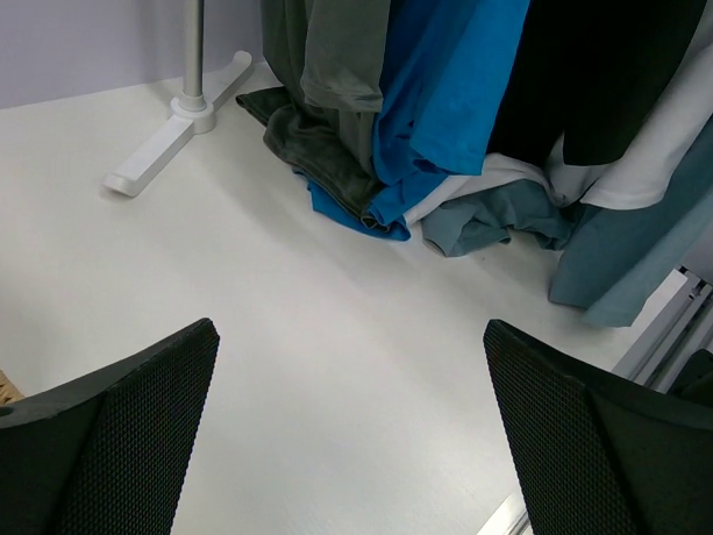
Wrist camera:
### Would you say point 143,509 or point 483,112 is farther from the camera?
point 483,112

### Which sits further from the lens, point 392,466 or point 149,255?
point 149,255

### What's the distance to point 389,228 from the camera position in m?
0.548

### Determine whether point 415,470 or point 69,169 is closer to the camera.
point 415,470

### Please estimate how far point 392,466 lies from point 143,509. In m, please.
0.299

